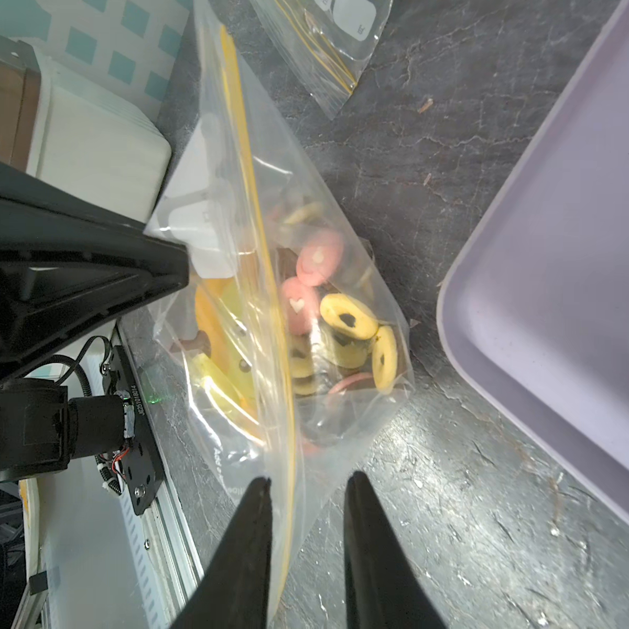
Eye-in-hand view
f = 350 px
Before grasping the ziploc bag seen at (323, 33), what lateral and vertical alignment move is needed? Tell me briefly. Answer: Correction is 0.011 metres to the right and 0.133 metres up.
Calculate the end-effector-frame translation, excluding approach, that aligns the gripper with the lilac tray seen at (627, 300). Tell me briefly. Answer: Shift it 0.119 metres to the right and 0.031 metres up.
What forward distance along the approach axis separates the fingertips from the lilac tray? Tell me briefly. Answer: 0.055 metres or so.
After a 0.5 metres push forward along its pointing axis, is the end effector still shy of the ziploc bag seen at (323, 33)? (Y/N) Answer: N
